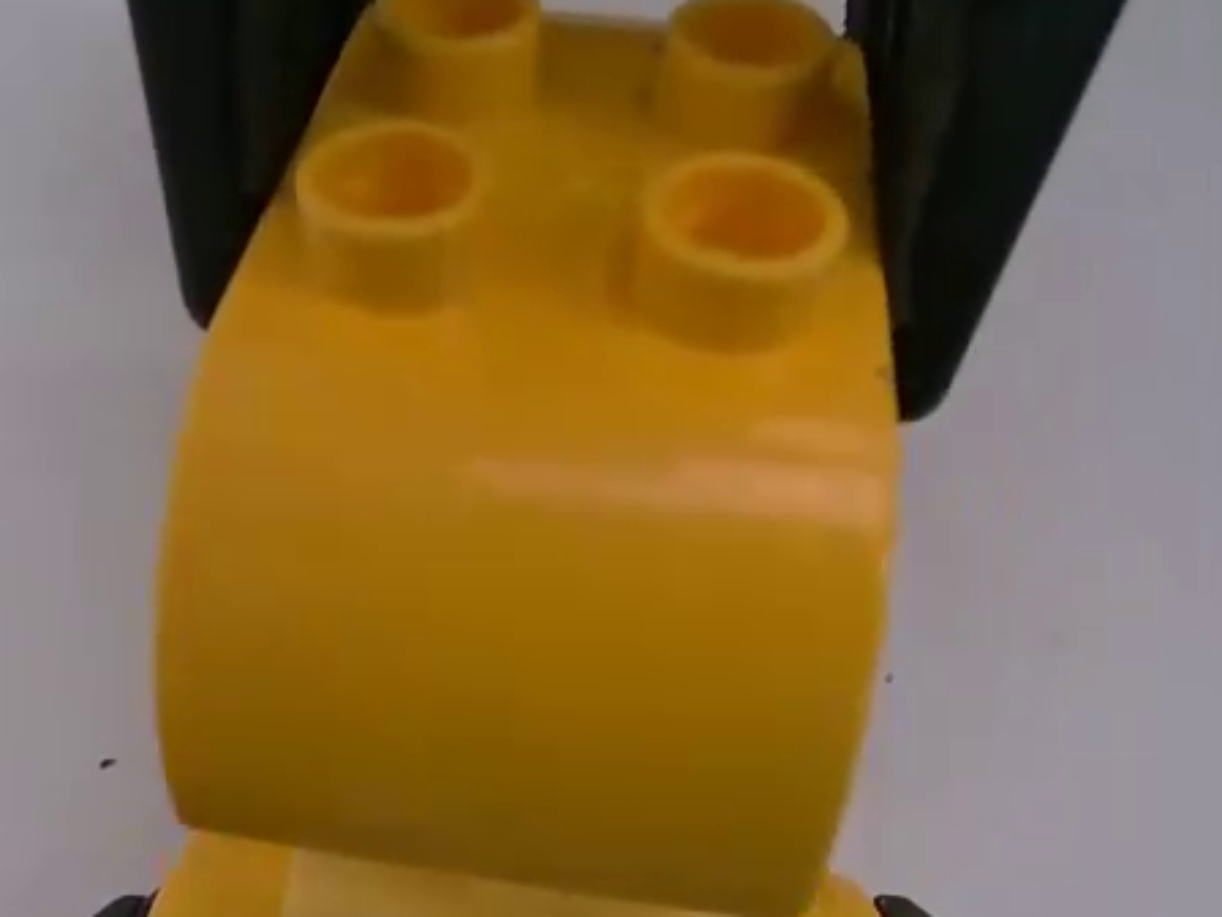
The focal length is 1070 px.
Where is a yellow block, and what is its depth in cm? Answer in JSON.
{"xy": [529, 537], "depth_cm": 4.7}
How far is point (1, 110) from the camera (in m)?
0.172
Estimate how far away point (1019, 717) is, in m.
0.119
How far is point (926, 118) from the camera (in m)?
0.050
